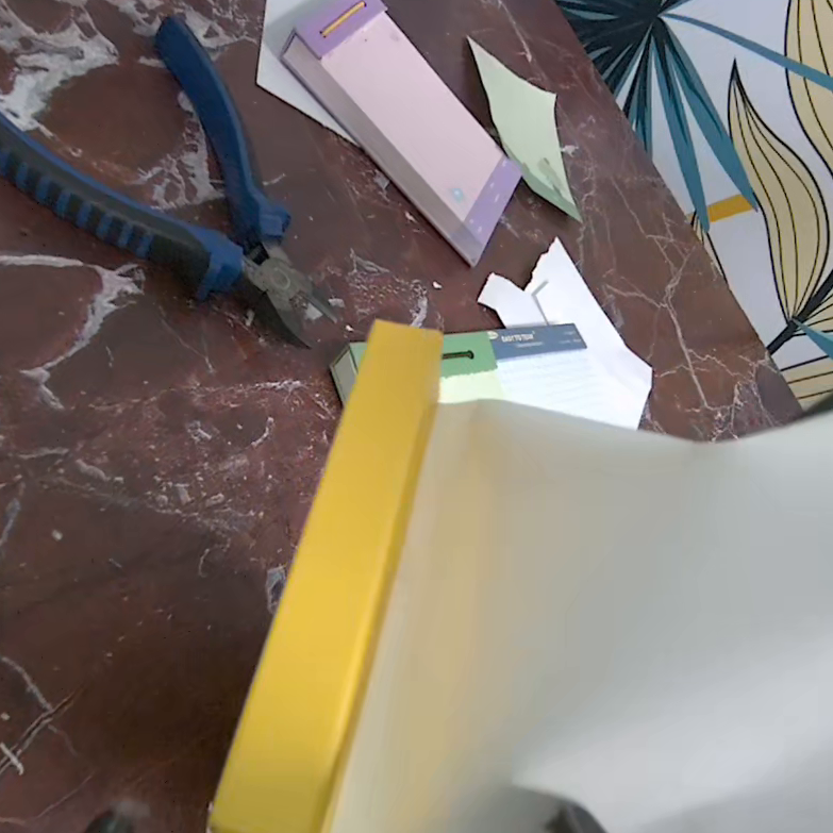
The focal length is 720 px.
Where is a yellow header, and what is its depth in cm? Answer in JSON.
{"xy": [281, 778], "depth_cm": 9.9}
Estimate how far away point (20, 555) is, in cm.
20.9
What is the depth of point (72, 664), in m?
0.205
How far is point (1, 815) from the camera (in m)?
0.182
